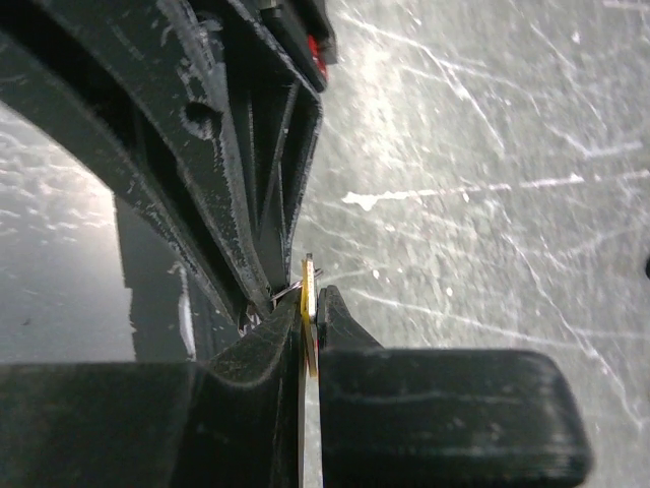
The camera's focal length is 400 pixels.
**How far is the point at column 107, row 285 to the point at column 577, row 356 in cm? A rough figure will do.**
56

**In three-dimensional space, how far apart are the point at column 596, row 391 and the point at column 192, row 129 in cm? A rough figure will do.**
63

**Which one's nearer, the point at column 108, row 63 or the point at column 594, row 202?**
point at column 108, row 63

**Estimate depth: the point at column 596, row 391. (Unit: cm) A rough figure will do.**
53

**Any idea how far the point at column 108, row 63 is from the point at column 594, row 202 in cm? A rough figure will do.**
59

